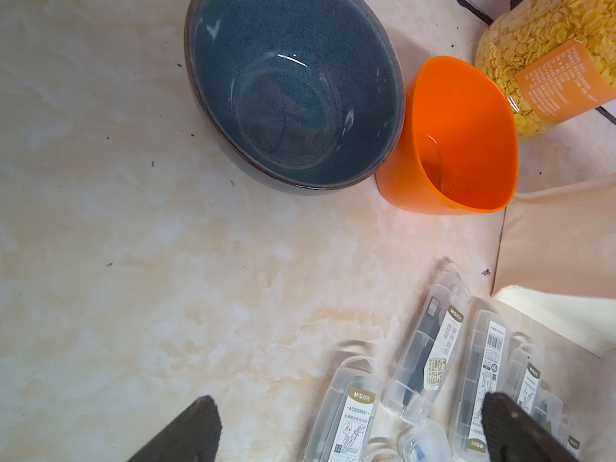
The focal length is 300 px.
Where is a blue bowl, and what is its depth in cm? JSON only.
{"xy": [295, 69], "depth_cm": 23.4}
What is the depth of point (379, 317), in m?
0.26
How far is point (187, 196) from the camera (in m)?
0.20
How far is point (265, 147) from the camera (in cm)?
22.3
